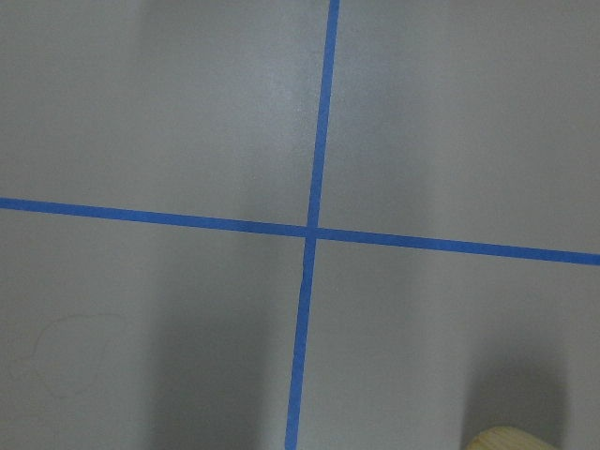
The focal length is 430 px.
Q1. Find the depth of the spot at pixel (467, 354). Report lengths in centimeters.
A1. 37

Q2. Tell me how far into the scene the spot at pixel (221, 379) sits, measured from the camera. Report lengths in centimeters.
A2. 37

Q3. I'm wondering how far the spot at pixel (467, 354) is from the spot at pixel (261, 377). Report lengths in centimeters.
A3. 18

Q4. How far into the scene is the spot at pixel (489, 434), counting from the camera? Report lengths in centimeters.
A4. 34

